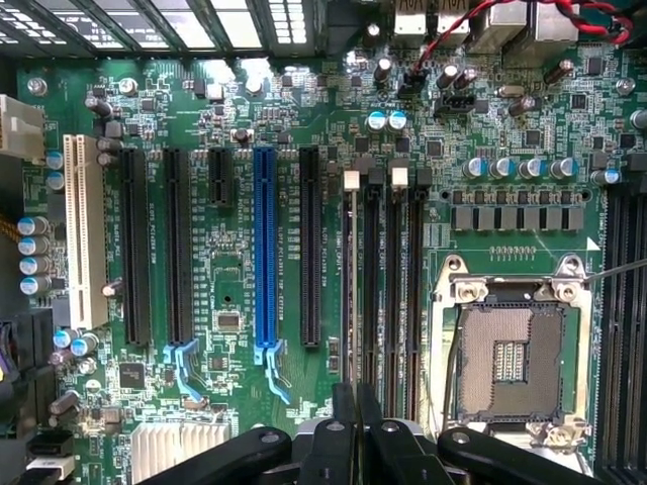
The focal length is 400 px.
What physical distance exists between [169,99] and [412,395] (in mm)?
181

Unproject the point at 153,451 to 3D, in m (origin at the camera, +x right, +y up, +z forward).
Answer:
(-0.081, -0.098, 0.189)

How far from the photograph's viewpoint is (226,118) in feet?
0.61

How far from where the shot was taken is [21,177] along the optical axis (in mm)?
186

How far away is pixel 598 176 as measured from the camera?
0.597ft

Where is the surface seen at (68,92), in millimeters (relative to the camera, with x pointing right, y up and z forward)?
(-118, 72, 183)

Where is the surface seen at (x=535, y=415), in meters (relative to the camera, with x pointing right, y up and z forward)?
(0.103, -0.082, 0.191)

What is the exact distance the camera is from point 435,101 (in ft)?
0.60

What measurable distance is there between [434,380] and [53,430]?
0.19 metres

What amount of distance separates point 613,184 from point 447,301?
0.303 ft

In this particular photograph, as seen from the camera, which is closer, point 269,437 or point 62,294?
point 269,437

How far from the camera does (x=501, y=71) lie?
0.18 m

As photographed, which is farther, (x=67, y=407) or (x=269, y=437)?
(x=67, y=407)

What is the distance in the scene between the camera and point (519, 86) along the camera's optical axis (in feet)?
0.59

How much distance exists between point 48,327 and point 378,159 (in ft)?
0.57

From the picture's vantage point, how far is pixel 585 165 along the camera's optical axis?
18.5 cm

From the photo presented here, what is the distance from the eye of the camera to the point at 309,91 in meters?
0.18

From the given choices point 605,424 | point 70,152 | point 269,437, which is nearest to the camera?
point 269,437

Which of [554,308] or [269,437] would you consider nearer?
[269,437]

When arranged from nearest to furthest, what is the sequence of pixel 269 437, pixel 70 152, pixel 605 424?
pixel 269 437 < pixel 70 152 < pixel 605 424

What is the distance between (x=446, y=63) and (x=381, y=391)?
157 mm

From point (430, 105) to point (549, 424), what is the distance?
0.16 meters

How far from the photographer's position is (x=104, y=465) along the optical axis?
7.68 inches
